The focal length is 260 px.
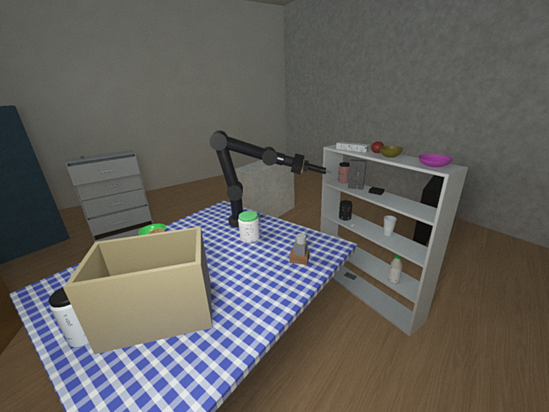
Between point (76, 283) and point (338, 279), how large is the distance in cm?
170.4

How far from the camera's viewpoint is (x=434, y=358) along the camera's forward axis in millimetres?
1406

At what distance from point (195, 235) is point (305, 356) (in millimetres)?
1045

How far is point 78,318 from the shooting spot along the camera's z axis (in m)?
0.63

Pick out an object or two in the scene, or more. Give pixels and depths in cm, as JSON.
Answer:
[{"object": "block", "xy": [299, 258], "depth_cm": 98.6}, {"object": "jar", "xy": [248, 226], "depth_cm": 110.8}]

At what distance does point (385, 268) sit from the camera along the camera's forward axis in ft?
5.60

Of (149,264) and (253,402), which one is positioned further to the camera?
(253,402)

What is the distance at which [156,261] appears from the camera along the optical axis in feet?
2.72

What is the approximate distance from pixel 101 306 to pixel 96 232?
2.14 metres

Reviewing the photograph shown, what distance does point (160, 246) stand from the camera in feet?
2.67

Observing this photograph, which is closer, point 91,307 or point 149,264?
point 91,307

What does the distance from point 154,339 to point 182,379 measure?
153 millimetres

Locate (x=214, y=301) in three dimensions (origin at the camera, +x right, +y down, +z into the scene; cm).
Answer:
(-19.0, 30.1, 84.0)

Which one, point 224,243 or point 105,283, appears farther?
point 224,243

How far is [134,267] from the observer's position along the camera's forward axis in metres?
0.82

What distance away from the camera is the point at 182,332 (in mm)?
726

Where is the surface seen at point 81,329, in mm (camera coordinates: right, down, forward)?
(-501, 319, 686)

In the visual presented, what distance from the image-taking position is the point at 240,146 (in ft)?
3.80
